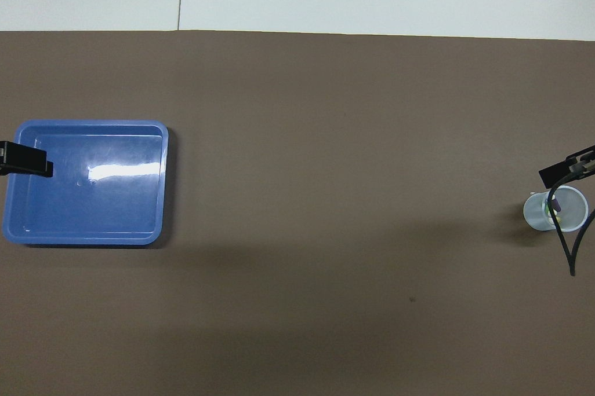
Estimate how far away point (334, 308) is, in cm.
84.9
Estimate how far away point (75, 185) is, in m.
0.869
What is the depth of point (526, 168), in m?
0.893
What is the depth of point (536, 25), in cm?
94.4
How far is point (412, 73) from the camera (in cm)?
92.6
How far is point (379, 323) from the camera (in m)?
0.843
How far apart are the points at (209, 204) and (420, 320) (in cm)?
52.3
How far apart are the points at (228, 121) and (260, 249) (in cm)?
29.9
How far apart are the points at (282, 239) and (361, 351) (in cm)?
28.6
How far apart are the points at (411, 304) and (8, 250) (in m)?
0.872
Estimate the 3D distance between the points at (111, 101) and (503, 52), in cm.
91.2
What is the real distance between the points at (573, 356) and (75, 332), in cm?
104.0
